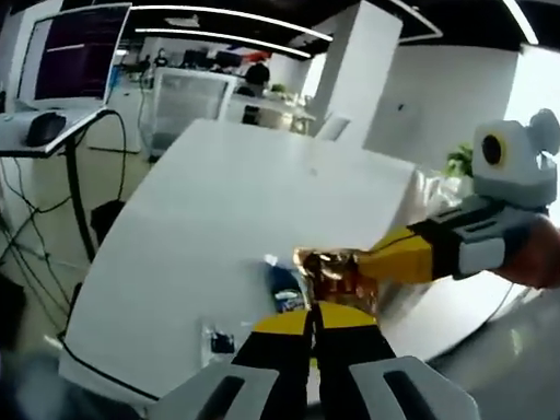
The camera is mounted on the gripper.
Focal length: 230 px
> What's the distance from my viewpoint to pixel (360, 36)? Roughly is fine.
228 cm.
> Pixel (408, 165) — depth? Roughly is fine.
131 cm.
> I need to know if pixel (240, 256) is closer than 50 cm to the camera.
Yes.
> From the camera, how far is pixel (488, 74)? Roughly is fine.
162 cm.
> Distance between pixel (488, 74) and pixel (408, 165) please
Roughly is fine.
225 cm.
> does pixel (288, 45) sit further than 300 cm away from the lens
Yes.
